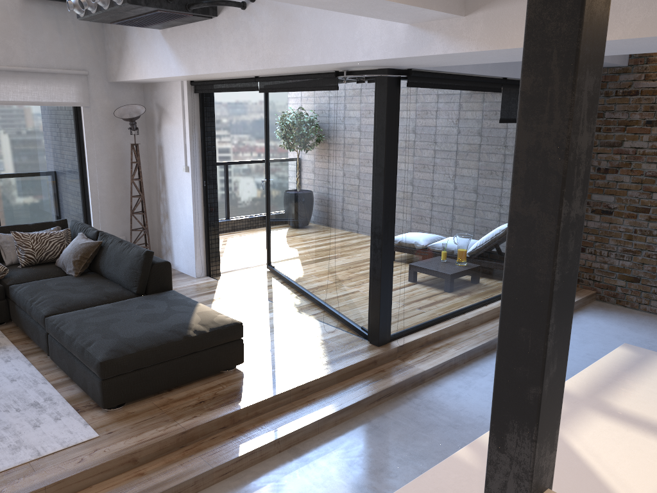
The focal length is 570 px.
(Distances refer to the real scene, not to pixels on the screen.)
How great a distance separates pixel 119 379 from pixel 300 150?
9.47ft

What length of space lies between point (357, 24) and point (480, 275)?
275 centimetres

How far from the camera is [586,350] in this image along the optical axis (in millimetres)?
4868

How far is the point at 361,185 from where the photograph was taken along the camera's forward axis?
175 inches

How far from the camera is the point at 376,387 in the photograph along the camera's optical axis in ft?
13.0

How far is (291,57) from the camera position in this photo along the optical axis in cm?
386

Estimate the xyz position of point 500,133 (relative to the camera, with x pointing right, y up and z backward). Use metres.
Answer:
(1.53, 1.09, -5.07)

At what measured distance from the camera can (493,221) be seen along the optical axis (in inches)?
207

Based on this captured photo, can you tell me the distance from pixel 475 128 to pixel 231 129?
131ft

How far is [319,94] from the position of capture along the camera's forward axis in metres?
4.98

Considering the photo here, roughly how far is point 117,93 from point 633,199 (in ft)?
18.2

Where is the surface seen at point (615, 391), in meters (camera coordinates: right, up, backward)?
(1.11, -0.53, -2.21)

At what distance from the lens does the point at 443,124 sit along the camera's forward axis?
4.49 metres

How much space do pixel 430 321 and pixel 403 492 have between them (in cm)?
331

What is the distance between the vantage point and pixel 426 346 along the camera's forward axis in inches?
184

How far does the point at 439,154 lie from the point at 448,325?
1.45 meters

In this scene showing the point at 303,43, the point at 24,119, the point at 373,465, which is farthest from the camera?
the point at 24,119

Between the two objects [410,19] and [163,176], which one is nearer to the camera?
[410,19]

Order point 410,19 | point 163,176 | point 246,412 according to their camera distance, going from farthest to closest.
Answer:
point 163,176 → point 246,412 → point 410,19

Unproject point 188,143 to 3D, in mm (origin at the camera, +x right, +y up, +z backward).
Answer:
(-1431, 1146, -5836)

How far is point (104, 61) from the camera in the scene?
6.06 metres

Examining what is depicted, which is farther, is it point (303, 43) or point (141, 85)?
point (141, 85)

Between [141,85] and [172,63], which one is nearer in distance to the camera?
[172,63]
